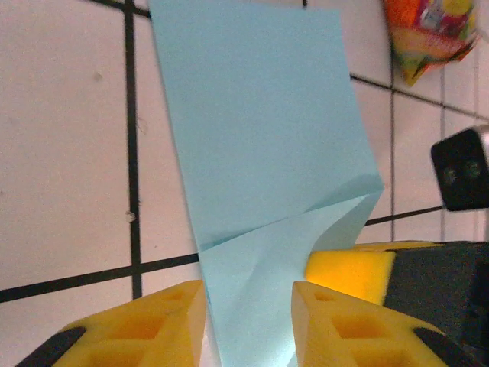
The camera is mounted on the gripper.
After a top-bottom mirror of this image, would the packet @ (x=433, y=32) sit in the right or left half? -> right
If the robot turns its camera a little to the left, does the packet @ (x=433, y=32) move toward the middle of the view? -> no
